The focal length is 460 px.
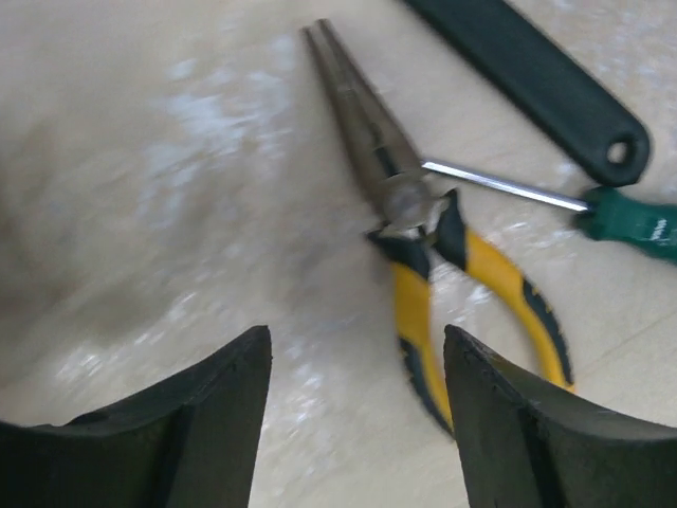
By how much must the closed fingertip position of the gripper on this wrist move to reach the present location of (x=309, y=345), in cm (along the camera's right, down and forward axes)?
(-1.7, 0.6, 2.5)

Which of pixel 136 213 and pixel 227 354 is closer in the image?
pixel 227 354

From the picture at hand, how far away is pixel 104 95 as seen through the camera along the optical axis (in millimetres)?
149

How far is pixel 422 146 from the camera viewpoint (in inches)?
6.21

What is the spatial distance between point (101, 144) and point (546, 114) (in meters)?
0.15

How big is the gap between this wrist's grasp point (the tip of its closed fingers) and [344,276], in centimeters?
2.8

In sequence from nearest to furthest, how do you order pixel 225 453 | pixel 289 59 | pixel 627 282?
pixel 225 453, pixel 289 59, pixel 627 282

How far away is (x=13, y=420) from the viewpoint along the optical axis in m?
0.17

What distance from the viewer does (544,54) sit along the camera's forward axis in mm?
146

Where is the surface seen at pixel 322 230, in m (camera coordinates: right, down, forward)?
(-0.006, -0.008, 0.163)

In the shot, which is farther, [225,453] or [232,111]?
[232,111]

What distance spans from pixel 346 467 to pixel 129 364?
0.307ft

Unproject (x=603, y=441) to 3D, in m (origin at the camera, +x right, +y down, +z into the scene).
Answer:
(0.030, 0.021, 0.050)

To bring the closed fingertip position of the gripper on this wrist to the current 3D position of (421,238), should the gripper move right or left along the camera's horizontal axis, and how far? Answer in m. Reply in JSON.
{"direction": "right", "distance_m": 0.022}

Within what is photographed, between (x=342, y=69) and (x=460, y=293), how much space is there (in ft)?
0.29

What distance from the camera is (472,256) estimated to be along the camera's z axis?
16.2 cm

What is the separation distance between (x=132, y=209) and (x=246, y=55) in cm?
6.3

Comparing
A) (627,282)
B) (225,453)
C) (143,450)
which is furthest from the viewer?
(627,282)

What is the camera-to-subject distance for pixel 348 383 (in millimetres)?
178

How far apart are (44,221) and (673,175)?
224 millimetres

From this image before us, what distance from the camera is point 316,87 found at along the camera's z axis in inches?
5.95

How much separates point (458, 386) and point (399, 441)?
0.248 feet

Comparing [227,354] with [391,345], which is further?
[391,345]

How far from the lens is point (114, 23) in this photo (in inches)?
5.67

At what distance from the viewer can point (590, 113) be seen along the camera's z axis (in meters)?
0.15

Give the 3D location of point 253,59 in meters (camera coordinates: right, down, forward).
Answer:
(-0.027, -0.062, 0.148)

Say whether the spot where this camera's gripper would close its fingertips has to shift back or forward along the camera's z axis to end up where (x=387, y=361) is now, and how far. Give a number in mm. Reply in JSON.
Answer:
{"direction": "forward", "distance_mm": 29}
